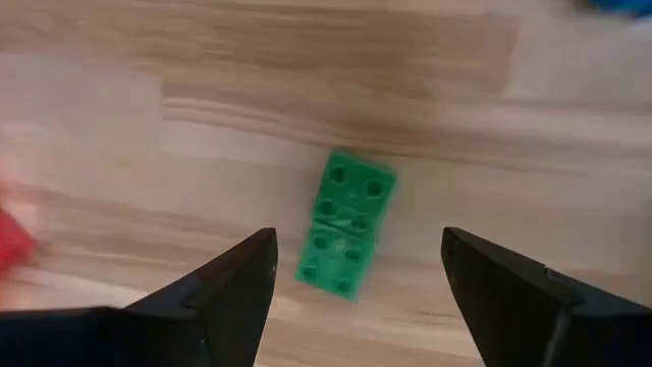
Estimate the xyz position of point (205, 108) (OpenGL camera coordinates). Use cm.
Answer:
(-6.5, 3.9, -16.9)

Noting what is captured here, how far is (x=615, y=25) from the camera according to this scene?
132 millimetres

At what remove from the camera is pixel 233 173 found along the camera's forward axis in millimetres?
173

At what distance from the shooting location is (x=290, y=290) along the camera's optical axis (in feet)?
0.595

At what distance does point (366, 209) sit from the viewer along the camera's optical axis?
146 millimetres

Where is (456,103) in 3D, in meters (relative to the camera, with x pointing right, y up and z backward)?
(0.056, 0.036, -0.148)

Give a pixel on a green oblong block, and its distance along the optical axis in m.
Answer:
(346, 224), 0.148 m

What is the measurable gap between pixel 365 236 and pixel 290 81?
0.267 ft

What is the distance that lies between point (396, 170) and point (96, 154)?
0.168m

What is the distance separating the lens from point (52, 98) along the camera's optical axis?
184 millimetres

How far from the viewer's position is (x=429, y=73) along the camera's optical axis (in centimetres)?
14.7

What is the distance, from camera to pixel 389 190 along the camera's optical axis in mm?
145

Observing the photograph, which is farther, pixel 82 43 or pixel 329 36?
pixel 82 43

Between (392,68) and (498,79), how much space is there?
4.6cm

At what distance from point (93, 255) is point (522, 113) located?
0.248 metres

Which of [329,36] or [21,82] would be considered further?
[21,82]

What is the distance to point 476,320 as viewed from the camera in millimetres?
86
